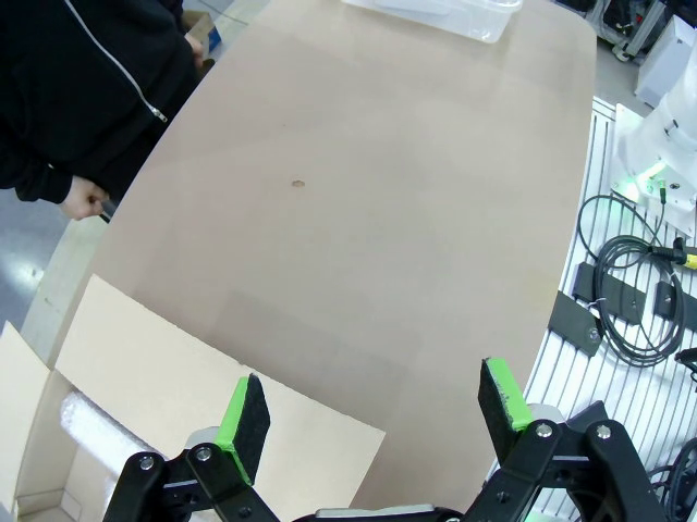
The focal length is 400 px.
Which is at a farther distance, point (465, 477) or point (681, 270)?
point (681, 270)

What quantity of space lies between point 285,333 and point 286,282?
0.201 ft

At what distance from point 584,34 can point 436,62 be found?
34.4cm

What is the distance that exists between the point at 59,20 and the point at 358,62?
1.486ft

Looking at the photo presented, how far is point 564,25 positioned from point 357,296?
64.9cm

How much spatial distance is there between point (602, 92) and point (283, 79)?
178.8 centimetres

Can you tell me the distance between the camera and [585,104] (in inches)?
20.33

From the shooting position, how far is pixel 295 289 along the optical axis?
0.462 metres

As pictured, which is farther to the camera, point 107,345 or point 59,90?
point 59,90

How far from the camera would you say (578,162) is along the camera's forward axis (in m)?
0.489

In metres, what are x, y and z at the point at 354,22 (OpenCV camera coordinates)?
(0.012, -0.413, 0.581)

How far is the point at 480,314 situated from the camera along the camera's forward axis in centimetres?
44.2

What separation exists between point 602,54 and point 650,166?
1661 millimetres

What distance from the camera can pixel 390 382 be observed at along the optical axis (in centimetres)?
42.7

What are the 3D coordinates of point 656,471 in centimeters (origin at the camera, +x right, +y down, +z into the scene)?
(53.3, 35.6, 45.7)

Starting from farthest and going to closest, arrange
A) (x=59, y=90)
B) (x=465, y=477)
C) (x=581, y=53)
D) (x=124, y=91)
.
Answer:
(x=581, y=53)
(x=124, y=91)
(x=59, y=90)
(x=465, y=477)

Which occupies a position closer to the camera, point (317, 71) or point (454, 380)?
point (454, 380)

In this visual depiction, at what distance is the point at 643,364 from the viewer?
20.51 inches

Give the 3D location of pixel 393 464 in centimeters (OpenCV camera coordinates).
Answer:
(5.2, 22.4, 40.2)

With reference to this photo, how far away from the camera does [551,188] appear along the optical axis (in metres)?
0.480

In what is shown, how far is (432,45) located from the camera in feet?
1.829

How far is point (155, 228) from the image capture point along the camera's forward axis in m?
0.495

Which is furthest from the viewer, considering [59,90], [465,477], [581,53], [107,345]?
[581,53]
